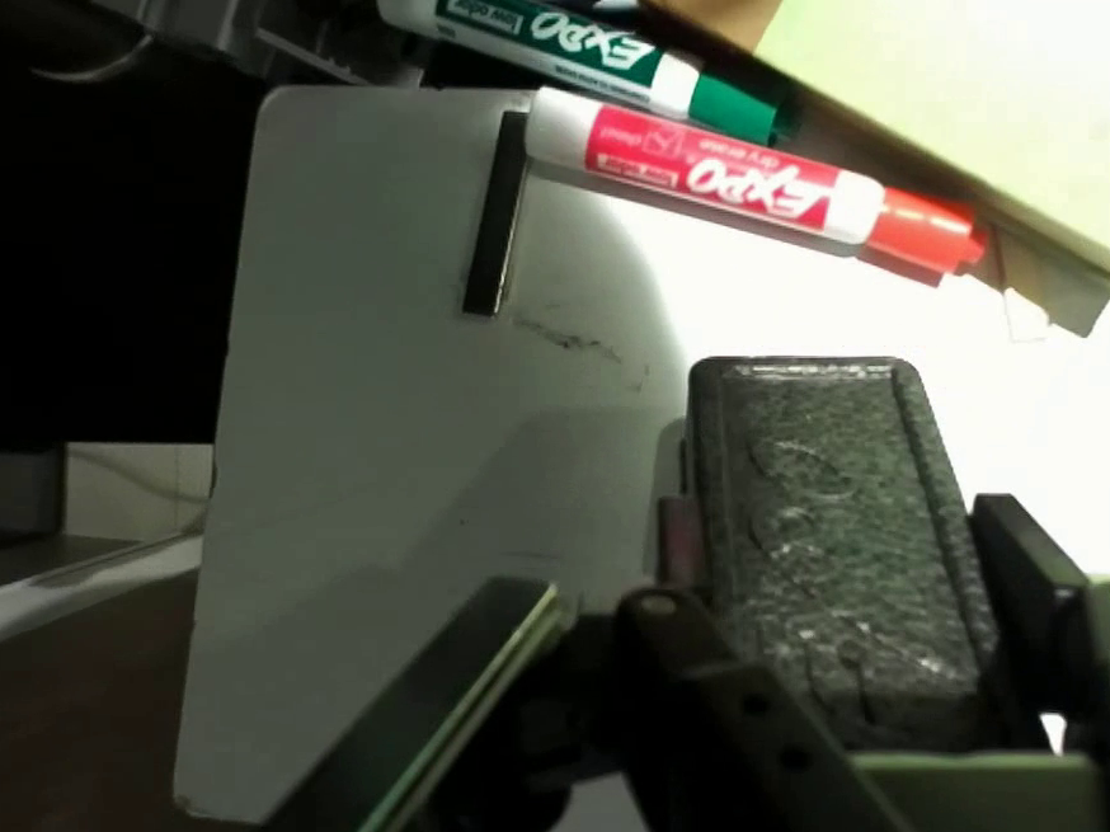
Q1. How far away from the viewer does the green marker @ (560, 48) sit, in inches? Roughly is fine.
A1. 10 in.

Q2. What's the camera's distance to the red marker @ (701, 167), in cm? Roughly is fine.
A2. 23 cm.

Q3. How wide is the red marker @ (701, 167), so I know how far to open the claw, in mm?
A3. 17 mm.

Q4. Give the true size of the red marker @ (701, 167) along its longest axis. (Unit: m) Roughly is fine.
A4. 0.12 m.

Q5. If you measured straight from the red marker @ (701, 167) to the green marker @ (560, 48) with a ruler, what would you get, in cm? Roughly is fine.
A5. 5 cm.

